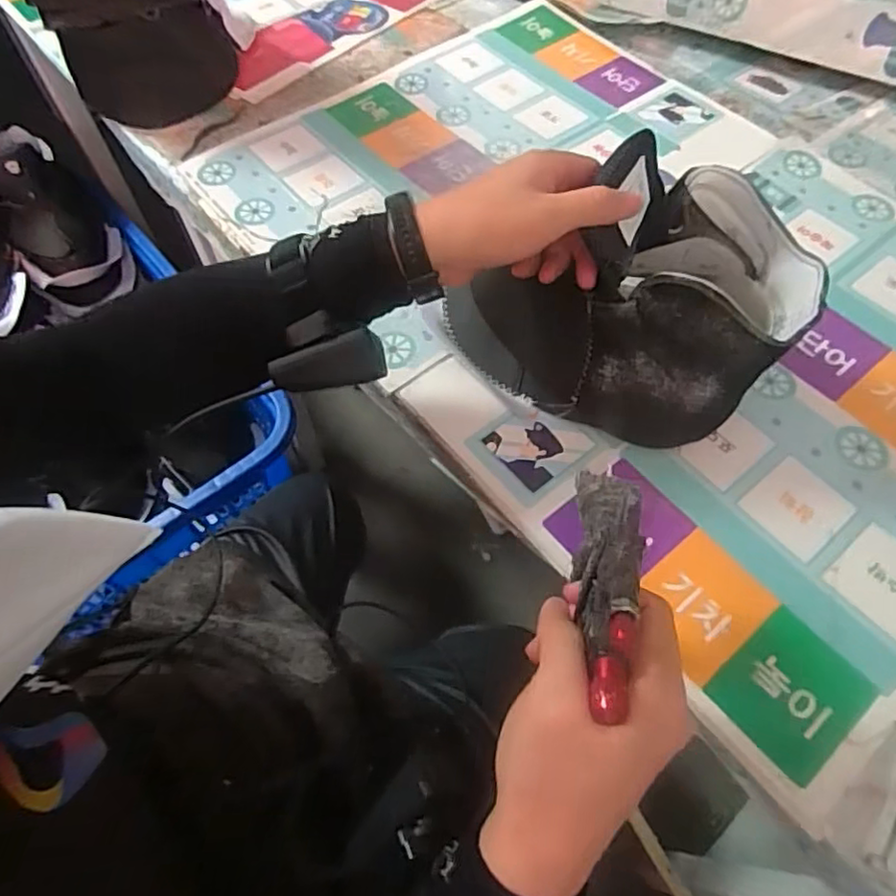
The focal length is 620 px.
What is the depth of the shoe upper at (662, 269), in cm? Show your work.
Edges: (515, 397), (752, 182)
Actual size ≈ 23.2 cm
Size in the image = √((752 − 515)² + (397 − 182)²) = 320 px
Depth = focal length × actual size ÷ size in the image = 620 × 23.2 ÷ 320 = 45.0 cm
